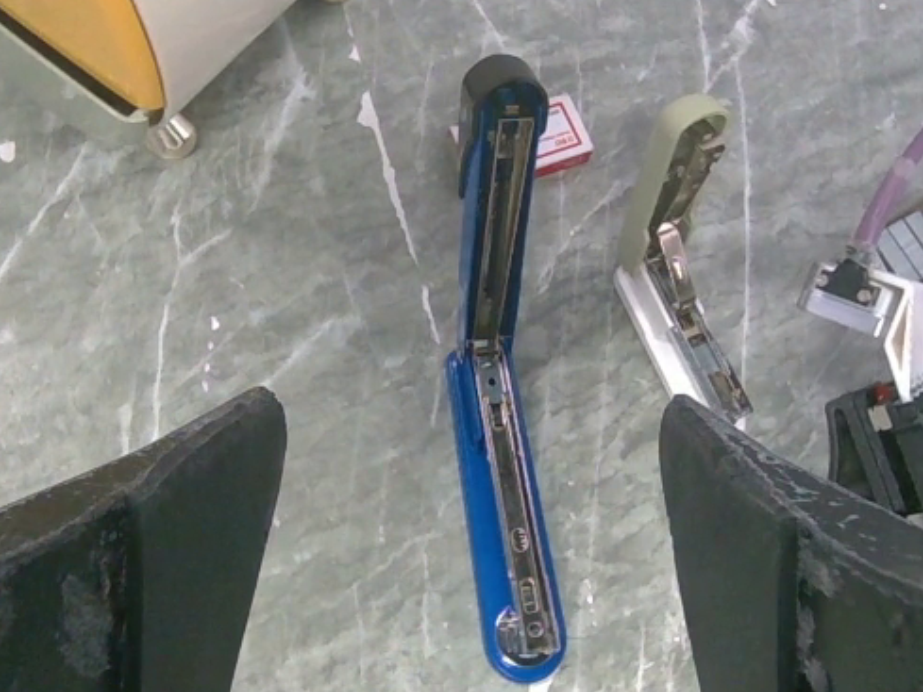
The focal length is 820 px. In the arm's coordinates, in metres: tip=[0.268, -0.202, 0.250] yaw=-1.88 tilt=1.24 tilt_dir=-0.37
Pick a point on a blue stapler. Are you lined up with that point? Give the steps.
Blue stapler: at (501, 91)
Where the gripper would land if it went straight down: (393, 527)
Gap right in the picture ≈ 0.020 m
Gap up in the picture ≈ 0.131 m
Picture right, in the arm's axes = (cos(yaw), sin(yaw)) = (cos(-1.88), sin(-1.88)) = (-0.304, -0.953)
Picture up, in the arm's axes = (-sin(yaw), cos(yaw)) = (0.953, -0.304)
Move = gap right × picture right + gap up × picture up = 0.020 × (-0.304, -0.953) + 0.131 × (0.953, -0.304) = (0.119, -0.059) m
Target = tip + move = (0.268, -0.202) + (0.119, -0.059) = (0.387, -0.261) m
Length of the move = √(0.119² + (-0.059)²) = 0.133 m
Lined up (within 0.02 m)? 0.133 ≥ 0.02, so no
